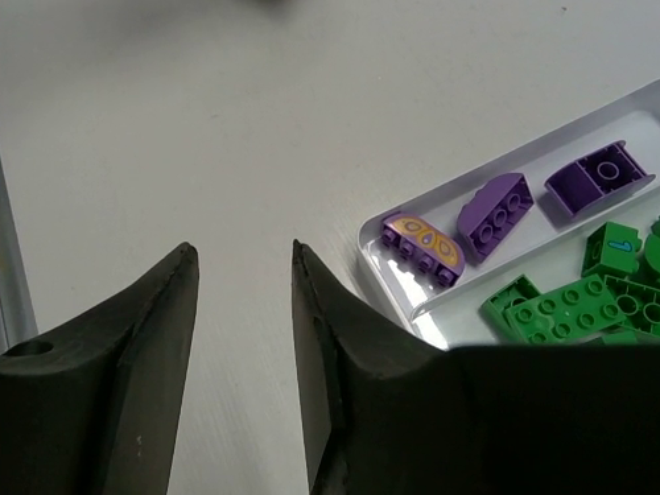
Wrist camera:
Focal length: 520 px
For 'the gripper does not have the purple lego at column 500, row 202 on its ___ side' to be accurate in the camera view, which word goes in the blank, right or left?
left

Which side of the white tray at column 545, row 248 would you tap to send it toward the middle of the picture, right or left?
right

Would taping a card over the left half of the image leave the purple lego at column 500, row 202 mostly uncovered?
yes

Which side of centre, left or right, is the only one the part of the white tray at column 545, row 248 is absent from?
left

